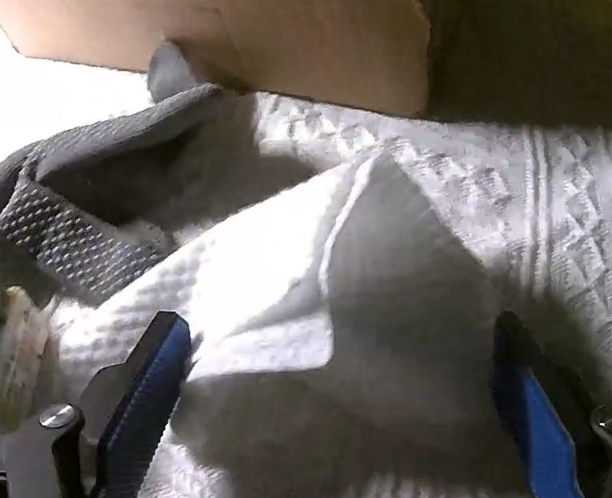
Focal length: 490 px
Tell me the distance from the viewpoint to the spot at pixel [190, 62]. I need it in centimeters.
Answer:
19.8 cm.
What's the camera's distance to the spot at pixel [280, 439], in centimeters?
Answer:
11.6 cm.
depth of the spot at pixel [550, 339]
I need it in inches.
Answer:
4.7 in.
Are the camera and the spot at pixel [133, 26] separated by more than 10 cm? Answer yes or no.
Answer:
Yes.
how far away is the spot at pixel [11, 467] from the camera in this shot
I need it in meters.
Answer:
0.064 m.
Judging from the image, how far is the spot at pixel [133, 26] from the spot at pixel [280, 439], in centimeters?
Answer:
17.5 cm.
